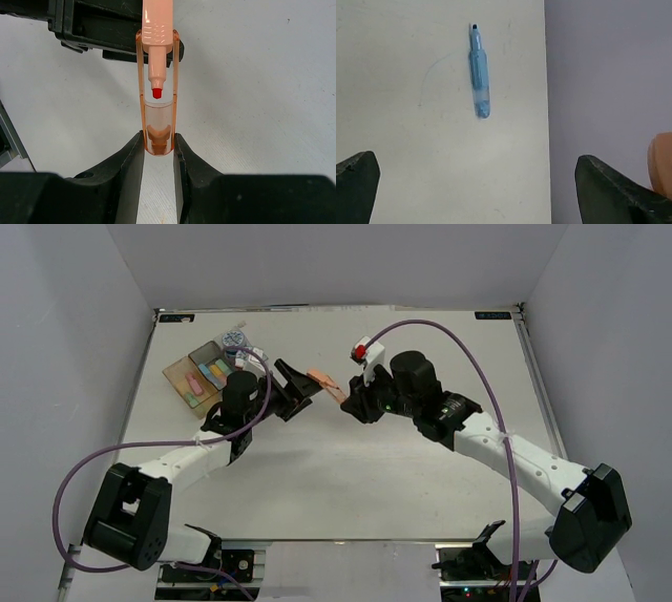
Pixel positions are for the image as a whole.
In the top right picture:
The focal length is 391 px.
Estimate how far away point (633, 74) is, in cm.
72.3
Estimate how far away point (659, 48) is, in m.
0.699
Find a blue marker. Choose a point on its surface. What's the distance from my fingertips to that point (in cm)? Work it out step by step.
Where the fingertips would meet: pixel (475, 162), depth ≈ 14.9 cm
Blue marker: pixel (479, 70), depth ≈ 47.5 cm
Ahead = object depth - fingertip depth = 47.5 - 14.9 = 32.6 cm
Right of the fingertips ≈ -0.7 cm
Down from the fingertips ≈ -7.5 cm
Straight-line distance = √(ahead² + right² + down²) = √(32.6² + (-0.7)² + (-7.5)²) = 33.5 cm
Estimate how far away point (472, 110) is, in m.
0.481
